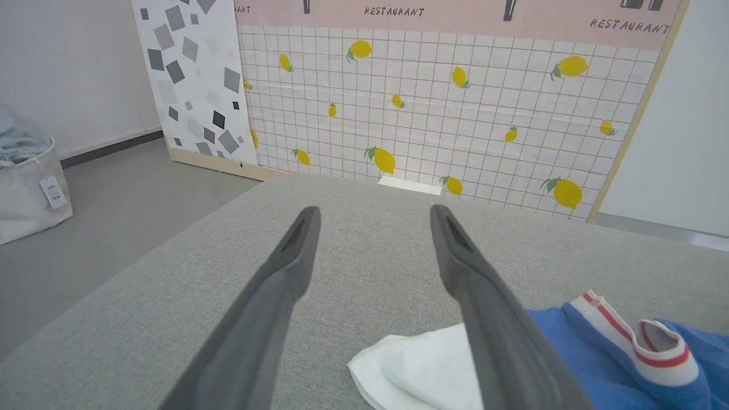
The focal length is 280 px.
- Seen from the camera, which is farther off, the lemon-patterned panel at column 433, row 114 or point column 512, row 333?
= lemon-patterned panel at column 433, row 114
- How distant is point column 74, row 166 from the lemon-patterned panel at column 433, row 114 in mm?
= 1787
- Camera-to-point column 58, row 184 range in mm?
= 924
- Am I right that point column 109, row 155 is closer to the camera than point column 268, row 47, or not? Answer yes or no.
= No.
